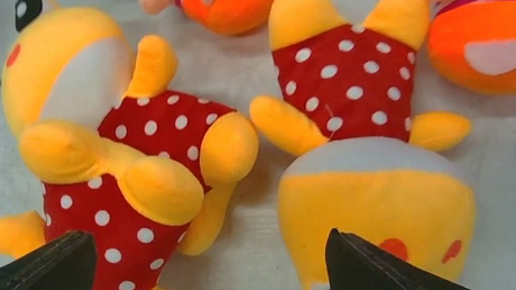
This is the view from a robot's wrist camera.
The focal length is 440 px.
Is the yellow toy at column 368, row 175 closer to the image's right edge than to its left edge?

yes

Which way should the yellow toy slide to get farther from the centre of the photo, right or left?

right

